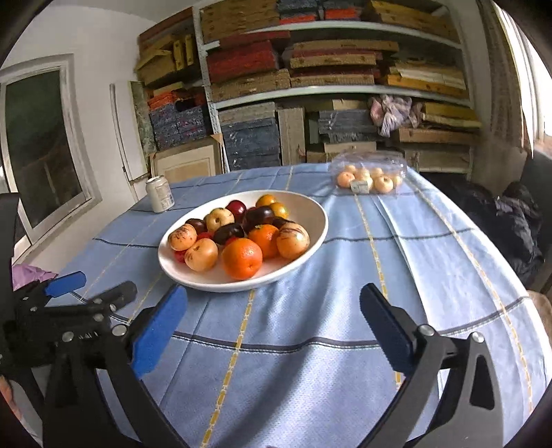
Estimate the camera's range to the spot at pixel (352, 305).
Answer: Around 20 cm.
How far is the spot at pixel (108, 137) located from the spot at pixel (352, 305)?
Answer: Looks like 169 cm.
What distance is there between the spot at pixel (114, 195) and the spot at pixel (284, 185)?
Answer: My estimate is 135 cm.
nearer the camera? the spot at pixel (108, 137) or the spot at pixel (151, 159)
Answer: It looks like the spot at pixel (108, 137) is nearer.
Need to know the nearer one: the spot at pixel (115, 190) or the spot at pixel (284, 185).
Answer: The spot at pixel (284, 185), I think.
